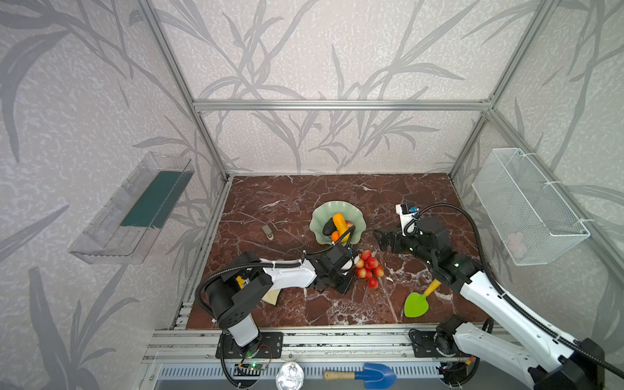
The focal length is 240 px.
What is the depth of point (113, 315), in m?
0.638
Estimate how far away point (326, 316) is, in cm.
81.4
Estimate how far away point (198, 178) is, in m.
1.046
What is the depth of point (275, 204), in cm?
112.4
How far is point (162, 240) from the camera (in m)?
0.830
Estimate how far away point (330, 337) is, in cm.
77.8
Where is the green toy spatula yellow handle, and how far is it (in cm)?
(416, 305), 83.4 cm
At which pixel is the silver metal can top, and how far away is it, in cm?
(288, 375), 66.1 cm
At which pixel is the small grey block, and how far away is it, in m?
(267, 231), 0.986 m
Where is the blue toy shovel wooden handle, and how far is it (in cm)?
(376, 376), 70.6 cm
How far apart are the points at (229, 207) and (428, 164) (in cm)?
101.6
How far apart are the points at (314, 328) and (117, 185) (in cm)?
72.1
